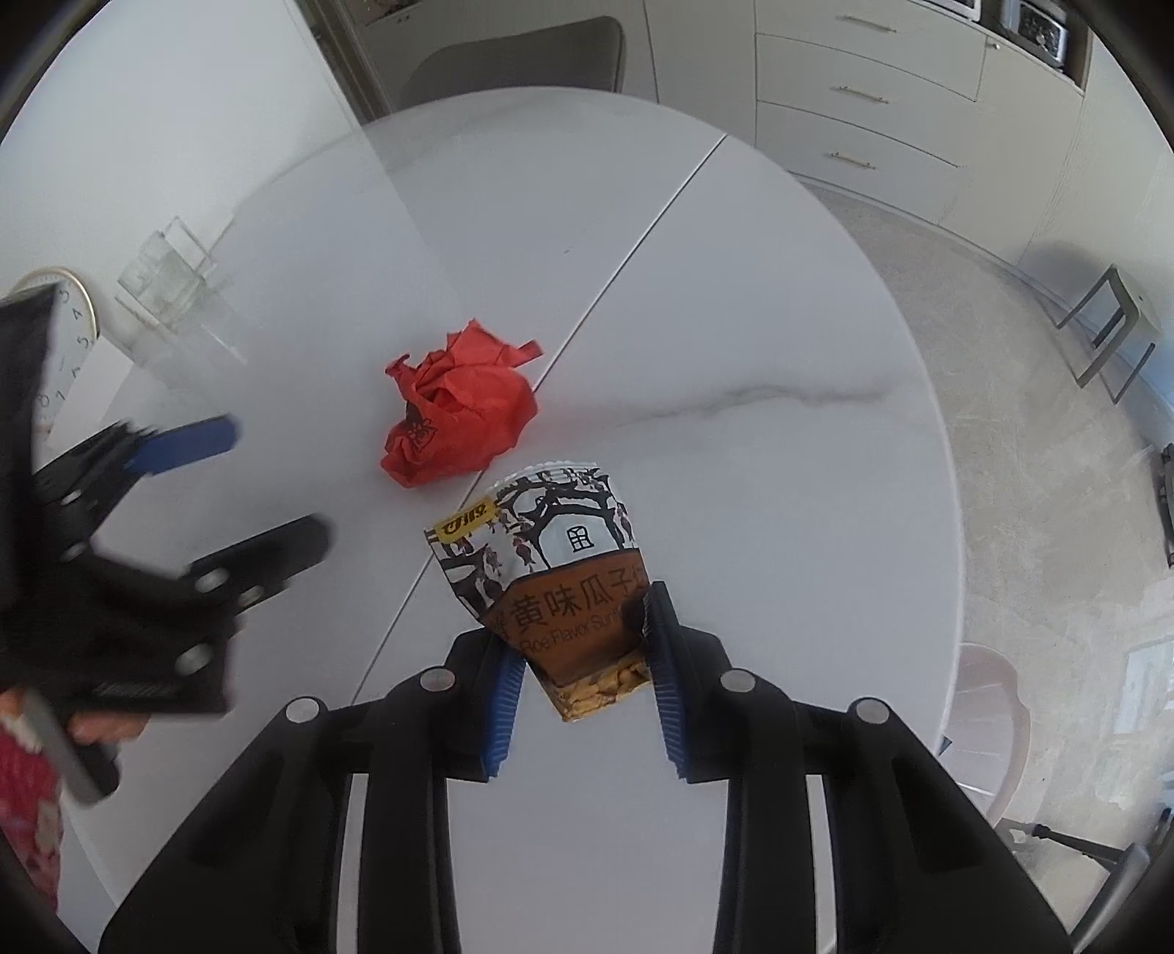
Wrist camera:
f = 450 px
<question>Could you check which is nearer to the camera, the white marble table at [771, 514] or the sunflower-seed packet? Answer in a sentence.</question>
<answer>The closer one is the sunflower-seed packet.</answer>
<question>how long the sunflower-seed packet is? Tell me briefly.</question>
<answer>Estimated 2.5 inches.</answer>
